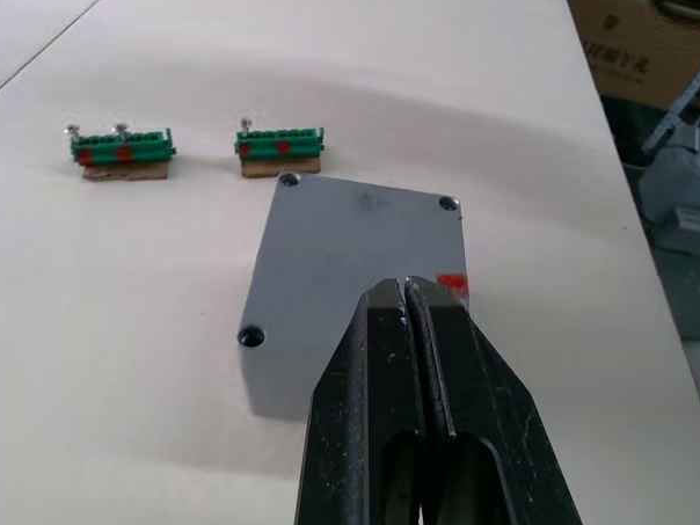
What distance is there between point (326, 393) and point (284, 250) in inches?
3.55

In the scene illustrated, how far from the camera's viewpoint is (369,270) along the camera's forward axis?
0.484ft

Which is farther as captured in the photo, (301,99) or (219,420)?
(301,99)

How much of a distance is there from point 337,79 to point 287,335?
231 millimetres

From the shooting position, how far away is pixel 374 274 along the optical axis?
0.147m

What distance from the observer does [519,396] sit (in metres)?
0.063

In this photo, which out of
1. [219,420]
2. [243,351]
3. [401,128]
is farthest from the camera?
[401,128]

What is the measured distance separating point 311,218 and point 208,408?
84 millimetres

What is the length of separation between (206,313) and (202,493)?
7.2 centimetres

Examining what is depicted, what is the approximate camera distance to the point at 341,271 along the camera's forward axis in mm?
147

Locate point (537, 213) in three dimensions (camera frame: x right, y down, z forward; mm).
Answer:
(105, -27, 253)

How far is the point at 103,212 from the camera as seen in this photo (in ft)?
0.744

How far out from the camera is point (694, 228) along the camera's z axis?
107.9 centimetres

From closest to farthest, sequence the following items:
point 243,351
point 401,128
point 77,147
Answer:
point 243,351, point 77,147, point 401,128

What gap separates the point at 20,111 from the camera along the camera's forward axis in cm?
26.2

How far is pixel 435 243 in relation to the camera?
156 mm

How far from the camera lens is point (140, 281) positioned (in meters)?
0.206

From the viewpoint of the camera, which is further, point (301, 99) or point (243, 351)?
point (301, 99)

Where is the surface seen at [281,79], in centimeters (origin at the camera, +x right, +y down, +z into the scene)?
(-4.6, -12.4, 30.6)

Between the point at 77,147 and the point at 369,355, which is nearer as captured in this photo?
the point at 369,355

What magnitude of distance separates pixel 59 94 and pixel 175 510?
0.250 m

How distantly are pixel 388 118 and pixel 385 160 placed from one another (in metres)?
0.041

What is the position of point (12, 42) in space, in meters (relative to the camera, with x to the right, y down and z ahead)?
(-0.221, -0.144, 0.297)
